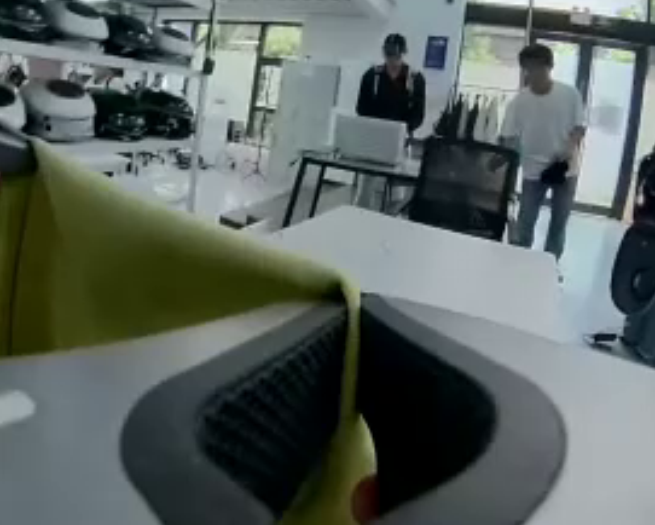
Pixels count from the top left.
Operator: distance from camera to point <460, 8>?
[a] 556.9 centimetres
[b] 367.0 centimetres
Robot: b
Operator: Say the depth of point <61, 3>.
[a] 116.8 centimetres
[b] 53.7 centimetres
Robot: a
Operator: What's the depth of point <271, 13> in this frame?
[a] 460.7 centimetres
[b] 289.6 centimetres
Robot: a
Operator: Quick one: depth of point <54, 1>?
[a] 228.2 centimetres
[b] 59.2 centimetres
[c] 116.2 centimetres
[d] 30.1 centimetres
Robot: c
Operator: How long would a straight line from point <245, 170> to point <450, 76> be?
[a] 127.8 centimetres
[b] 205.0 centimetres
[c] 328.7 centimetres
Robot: c
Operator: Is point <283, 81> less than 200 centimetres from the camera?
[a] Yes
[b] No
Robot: b
